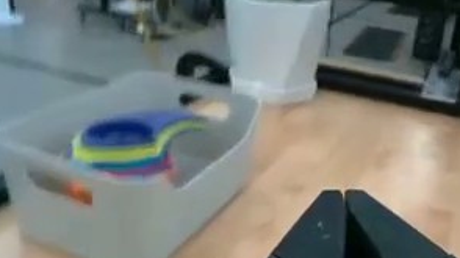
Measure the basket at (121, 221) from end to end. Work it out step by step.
Real size ≈ 20.4 cm
Endpoints: (19, 220), (254, 127)
Size in pixels = √((254 - 19)² + (220 - 127)²) = 253 px
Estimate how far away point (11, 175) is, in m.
0.343
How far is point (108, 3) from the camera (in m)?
4.407
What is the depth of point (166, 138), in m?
0.391
